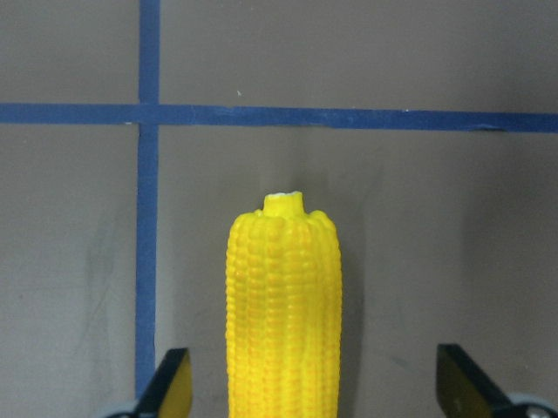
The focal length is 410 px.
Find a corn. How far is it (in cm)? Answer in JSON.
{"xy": [283, 256], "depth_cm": 16.3}
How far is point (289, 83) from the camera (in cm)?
20.3
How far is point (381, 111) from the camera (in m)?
0.205
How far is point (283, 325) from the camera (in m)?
0.162
